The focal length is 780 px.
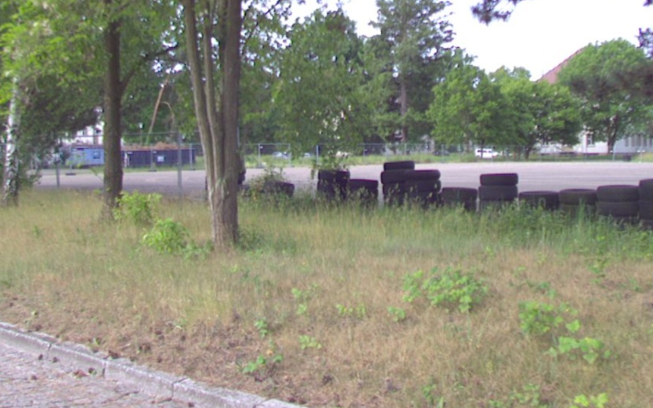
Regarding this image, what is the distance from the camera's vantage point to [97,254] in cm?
931

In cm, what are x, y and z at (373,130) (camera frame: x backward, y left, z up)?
(-1405, -85, 130)

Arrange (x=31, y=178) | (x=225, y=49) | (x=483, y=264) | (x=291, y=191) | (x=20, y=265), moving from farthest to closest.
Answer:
(x=31, y=178) > (x=291, y=191) > (x=225, y=49) > (x=20, y=265) > (x=483, y=264)

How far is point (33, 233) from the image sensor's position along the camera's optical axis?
11572mm

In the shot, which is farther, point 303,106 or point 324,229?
point 303,106

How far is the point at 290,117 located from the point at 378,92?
1.97m

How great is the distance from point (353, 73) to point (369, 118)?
1033 millimetres

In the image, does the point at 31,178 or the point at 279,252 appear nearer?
the point at 279,252

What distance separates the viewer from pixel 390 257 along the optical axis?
351 inches

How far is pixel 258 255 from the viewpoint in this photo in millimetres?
8532

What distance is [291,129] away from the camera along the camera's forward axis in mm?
13344

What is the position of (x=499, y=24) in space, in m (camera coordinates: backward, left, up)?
(-10.13, -2.29, 2.30)

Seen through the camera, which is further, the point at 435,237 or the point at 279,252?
the point at 435,237

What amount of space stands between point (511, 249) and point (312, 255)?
2776mm

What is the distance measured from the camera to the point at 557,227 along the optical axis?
35.7 ft

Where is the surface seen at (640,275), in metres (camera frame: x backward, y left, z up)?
(-7.17, -2.87, -0.62)

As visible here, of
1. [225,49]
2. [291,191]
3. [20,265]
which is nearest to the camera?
[20,265]

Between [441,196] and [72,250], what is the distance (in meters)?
6.39

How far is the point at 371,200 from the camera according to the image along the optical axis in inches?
533

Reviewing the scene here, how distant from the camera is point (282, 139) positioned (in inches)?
522

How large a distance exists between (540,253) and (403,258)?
1856 mm

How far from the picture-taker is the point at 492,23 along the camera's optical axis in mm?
9779

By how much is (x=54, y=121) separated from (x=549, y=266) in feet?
57.6
